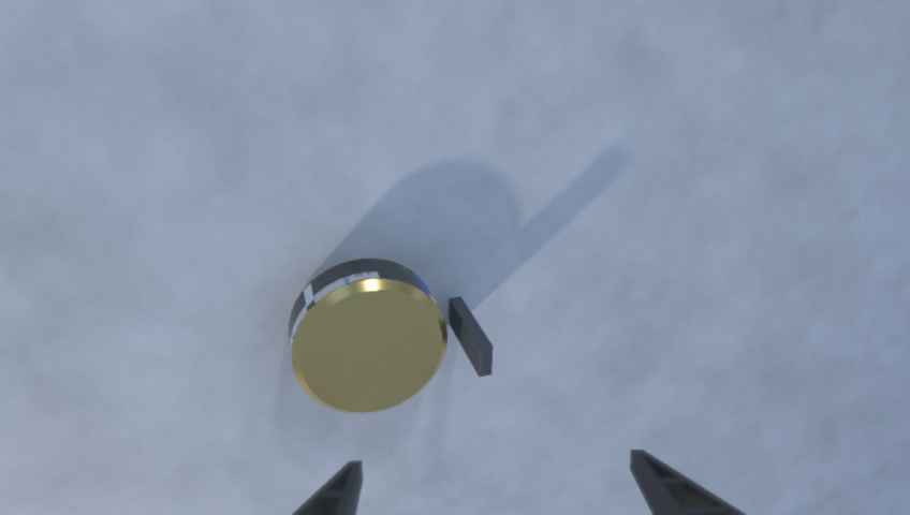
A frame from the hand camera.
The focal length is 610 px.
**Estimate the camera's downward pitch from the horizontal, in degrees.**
60 deg

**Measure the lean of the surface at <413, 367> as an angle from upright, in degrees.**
90 deg

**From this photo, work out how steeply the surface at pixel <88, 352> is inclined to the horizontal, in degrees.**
0 deg

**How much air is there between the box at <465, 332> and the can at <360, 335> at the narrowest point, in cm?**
1.0 centimetres

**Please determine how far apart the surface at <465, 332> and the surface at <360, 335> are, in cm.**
6.0 centimetres

